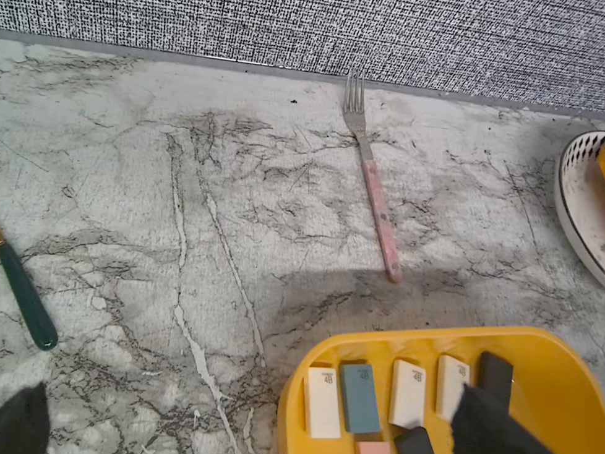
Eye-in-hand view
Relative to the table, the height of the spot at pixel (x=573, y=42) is 6.9 cm.
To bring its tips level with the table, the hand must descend 23.3 cm.
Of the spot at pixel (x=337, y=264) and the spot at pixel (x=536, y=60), the spot at pixel (x=536, y=60) is higher.
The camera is 33.9 cm above the table.
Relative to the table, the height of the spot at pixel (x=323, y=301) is 0.0 cm.
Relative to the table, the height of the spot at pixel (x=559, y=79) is 2.0 cm.
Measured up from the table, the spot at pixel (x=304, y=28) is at 3.1 cm.
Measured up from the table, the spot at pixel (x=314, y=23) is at 3.7 cm.
